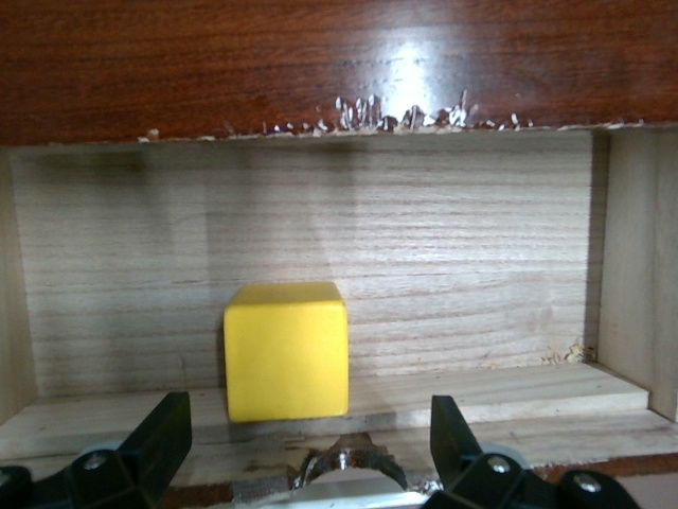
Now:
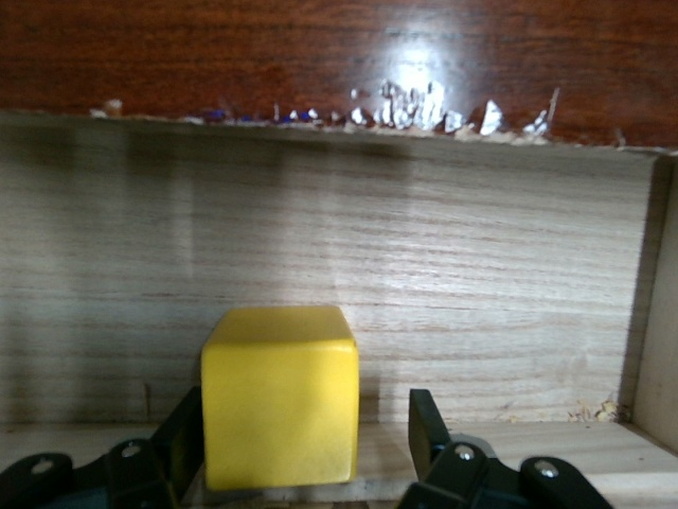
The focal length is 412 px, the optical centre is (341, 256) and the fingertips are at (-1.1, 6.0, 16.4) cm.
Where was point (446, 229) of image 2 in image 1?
[419, 208]
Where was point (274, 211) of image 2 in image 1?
[274, 205]
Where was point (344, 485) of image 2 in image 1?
[347, 419]
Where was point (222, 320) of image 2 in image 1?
[237, 294]
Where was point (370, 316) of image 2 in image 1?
[361, 286]
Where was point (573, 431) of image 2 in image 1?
[545, 371]
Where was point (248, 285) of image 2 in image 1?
[258, 268]
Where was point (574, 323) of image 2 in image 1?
[538, 280]
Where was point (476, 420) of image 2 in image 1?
[460, 369]
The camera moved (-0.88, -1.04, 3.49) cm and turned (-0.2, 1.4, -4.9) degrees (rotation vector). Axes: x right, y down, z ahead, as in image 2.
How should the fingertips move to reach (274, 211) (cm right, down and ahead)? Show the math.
Same point in image 1: (274, 205)
Lens distortion: small
Without the rotation = (274, 205) rotated by (0.2, -1.4, 4.9) degrees = (268, 197)
Disparity in y = 197 − 211 = -14 px
Pixels from centre = 197 − 256 = -59 px
Depth = (focal length × move down − pixels from centre × move ahead) / disparity = (412 × (-1.04) − (-59) × 3.49) / (-14) = (-428.48 − (-205.91)) / (-14) = -222.57 / (-14) = 15.9 cm
Right of the camera = (x − centre x) × depth / focal length = (274 − 341) × 15.9 / 412 = -2.6 cm
Down from the camera = (y − centre y) × depth / focal length = (211 − 256) × 15.9 / 412 = -1.7 cm
Offset = (right, down, depth) − fingertips = (-2.6, -1.7, 15.9) − (-1.1, 6.0, 16.4) = (-1.5, -7.7, -0.5) cm
Between the fingers? no
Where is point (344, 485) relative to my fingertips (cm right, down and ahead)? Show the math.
Same point in image 1: (347, 419)
Lens distortion: small
Without the rotation = (347, 419) rotated by (0.2, -1.4, 4.9) degrees = (323, 417)
Disparity in y = 417 − 485 = -68 px
Pixels from centre = 417 − 256 = 161 px
Depth = (focal length × move down − pixels from centre × move ahead) / disparity = (412 × (-1.04) − 161 × 3.49) / (-68) = (-428.48 − 561.89) / (-68) = -990.37 / (-68) = 14.6 cm
Right of the camera = (x − centre x) × depth / focal length = (344 − 341) × 14.6 / 412 = 0.1 cm
Down from the camera = (y − centre y) × depth / focal length = (485 − 256) × 14.6 / 412 = 8.1 cm
Offset = (right, down, depth) − fingertips = (0.1, 8.1, 14.6) − (-1.1, 6.0, 16.4) = (1.2, 2.1, -1.8) cm
Between the fingers? no
